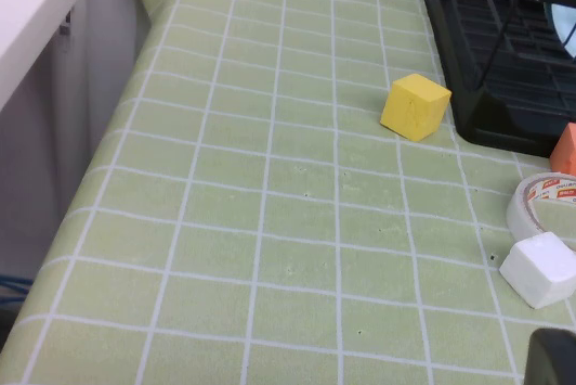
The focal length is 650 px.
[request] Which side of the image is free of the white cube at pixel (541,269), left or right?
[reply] left
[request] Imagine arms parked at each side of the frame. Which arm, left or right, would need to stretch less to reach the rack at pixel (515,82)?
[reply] right
